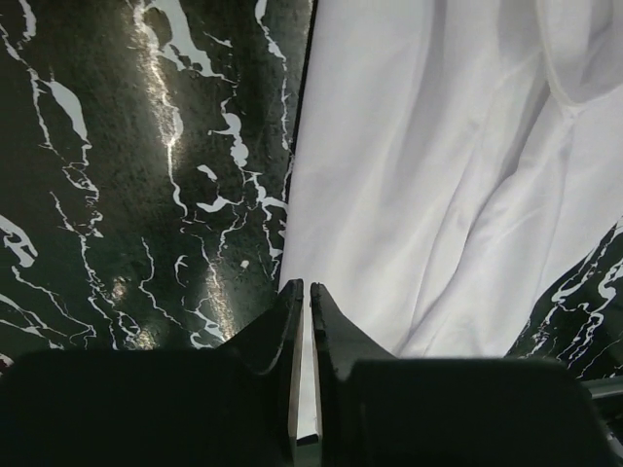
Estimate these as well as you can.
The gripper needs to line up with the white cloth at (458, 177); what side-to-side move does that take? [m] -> right 0.08 metres
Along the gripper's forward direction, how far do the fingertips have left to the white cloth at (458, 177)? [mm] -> 82 millimetres
